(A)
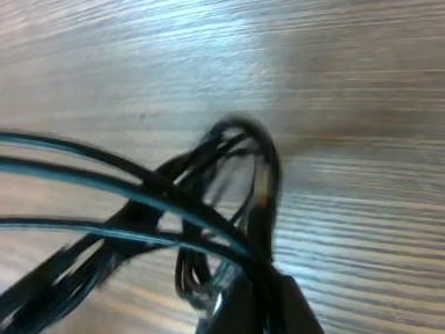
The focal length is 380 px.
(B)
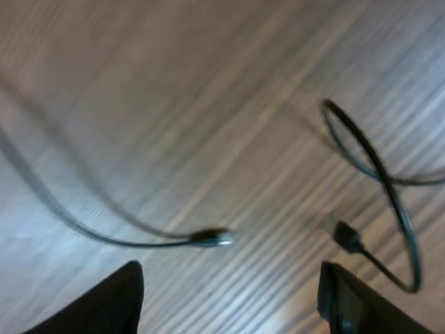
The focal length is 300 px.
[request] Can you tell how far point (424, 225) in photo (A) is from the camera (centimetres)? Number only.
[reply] 18.1
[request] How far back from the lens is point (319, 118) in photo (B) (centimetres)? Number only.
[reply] 18.6
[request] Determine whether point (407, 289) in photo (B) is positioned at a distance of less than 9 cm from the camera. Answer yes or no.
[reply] No
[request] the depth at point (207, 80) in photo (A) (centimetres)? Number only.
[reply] 23.3
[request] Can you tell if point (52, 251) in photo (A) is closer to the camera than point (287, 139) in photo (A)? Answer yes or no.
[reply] No
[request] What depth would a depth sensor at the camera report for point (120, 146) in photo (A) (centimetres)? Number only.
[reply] 29.9
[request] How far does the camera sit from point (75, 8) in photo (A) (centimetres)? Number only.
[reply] 28.1
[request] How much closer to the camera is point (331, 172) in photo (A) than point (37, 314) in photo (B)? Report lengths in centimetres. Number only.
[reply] 3.1
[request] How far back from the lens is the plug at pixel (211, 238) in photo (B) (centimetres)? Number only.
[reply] 21.1
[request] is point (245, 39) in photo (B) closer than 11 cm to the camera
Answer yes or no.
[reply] No
